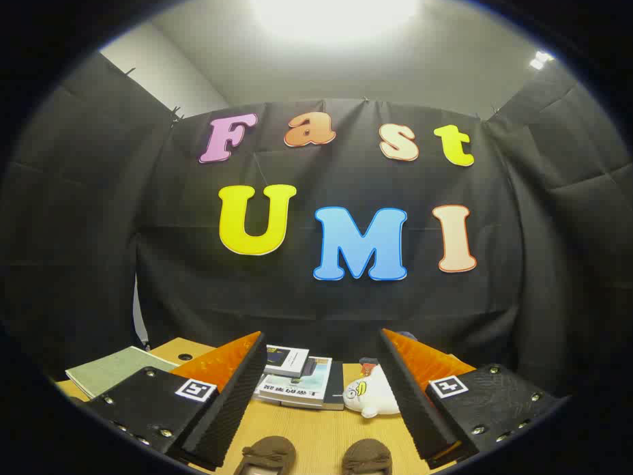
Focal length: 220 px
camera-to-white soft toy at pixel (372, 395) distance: 36.1 cm.
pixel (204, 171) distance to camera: 92.2 cm.
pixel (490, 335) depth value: 60.1 cm.
